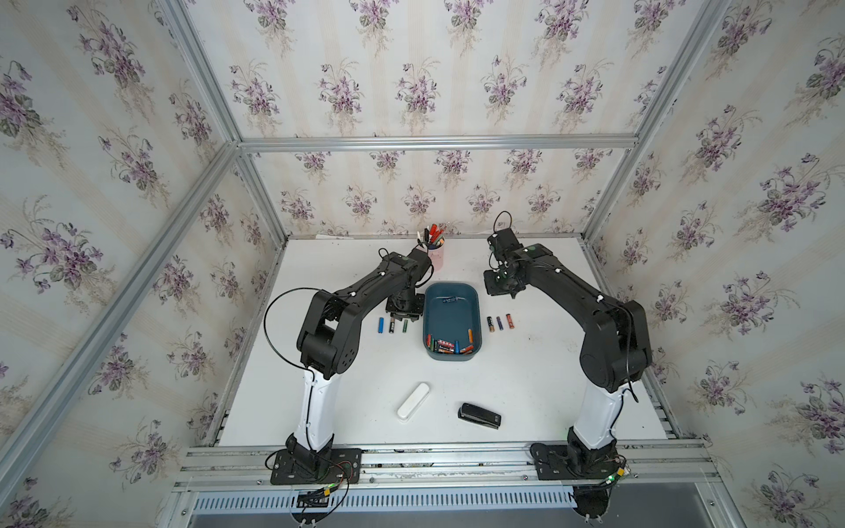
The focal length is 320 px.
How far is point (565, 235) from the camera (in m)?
1.28
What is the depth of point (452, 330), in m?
0.96
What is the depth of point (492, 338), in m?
0.96
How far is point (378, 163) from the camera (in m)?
1.05
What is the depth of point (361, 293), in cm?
59.5
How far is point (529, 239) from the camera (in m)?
1.24
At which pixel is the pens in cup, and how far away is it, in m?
(432, 238), 1.086 m
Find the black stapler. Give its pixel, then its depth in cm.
(467, 411), 79.1 cm
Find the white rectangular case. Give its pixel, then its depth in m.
(406, 409), 0.796 m
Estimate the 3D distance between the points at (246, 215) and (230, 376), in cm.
49.8
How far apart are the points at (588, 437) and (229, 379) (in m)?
0.93
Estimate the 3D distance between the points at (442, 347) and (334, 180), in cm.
65.7
